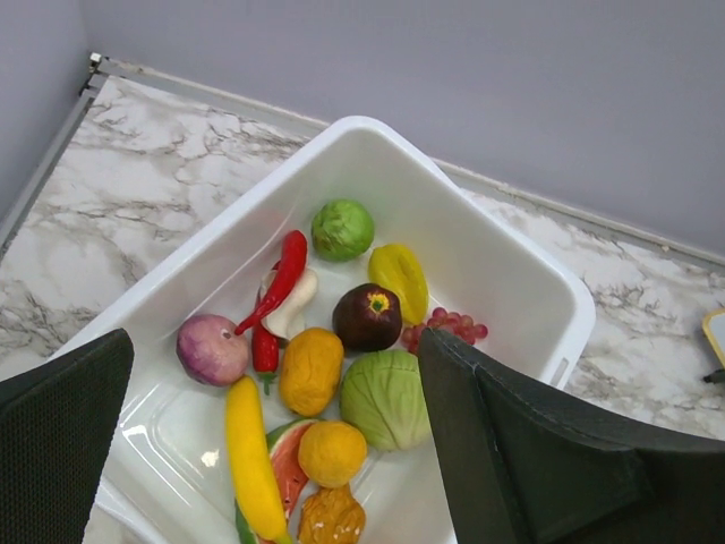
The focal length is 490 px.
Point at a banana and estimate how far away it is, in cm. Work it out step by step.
Pixel: (254, 459)
Opposite edges: (230, 467), (268, 459)
Span in pixels = √((268 - 230)² + (467 - 459)²) = 39 px
Actual span ≈ 3.3 cm
Depth = focal length · actual span / span in pixels = 490 · 3.3 / 39 = 41.5 cm
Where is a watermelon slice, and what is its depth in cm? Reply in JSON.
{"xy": [290, 452], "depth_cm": 45.7}
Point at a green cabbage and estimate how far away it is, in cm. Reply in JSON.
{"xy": [384, 399], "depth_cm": 44.4}
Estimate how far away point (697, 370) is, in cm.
64.6
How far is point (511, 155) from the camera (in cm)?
67.2
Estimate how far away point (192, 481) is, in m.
0.464
